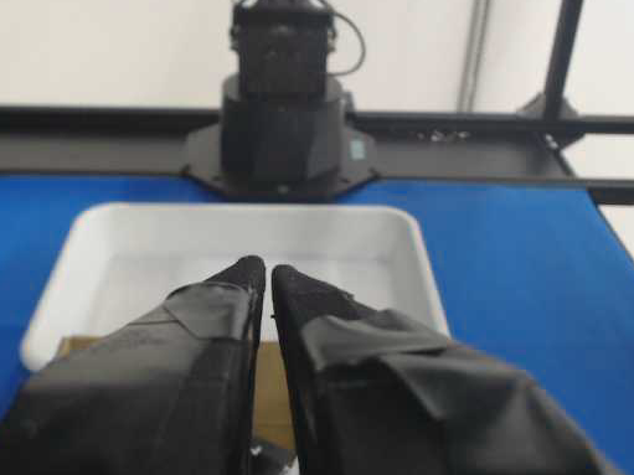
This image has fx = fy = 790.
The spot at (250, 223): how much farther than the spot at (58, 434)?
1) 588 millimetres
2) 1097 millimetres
1) 588 millimetres
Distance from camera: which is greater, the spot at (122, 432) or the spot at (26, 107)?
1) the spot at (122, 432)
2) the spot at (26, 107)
2) the spot at (26, 107)
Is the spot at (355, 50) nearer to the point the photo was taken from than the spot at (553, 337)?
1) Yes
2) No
2) No
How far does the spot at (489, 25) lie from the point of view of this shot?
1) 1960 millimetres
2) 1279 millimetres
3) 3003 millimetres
2) 1279 millimetres
